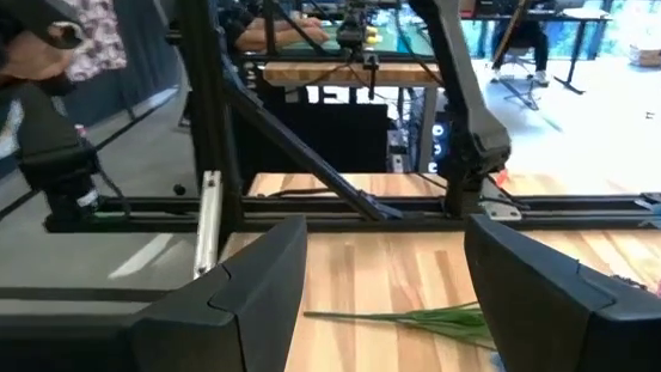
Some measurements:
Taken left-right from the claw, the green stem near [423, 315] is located 6.3 centimetres to the right.
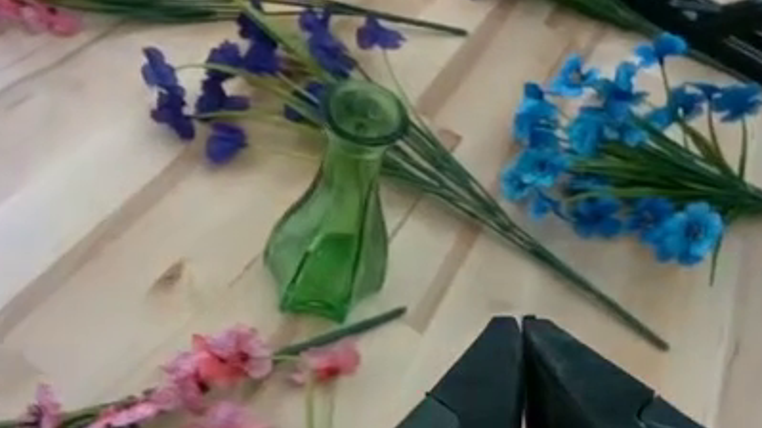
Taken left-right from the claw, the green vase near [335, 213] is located 7.1 centimetres to the left.
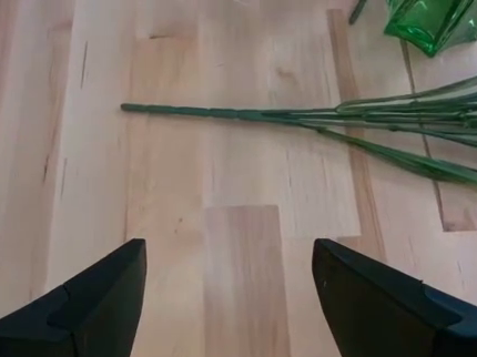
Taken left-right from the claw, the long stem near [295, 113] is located 4.4 centimetres to the right.
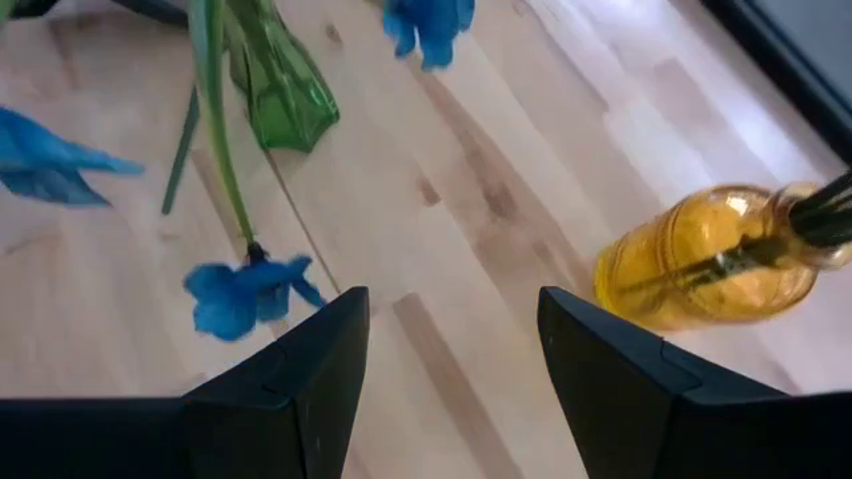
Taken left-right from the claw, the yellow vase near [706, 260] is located 11.7 centimetres to the right.
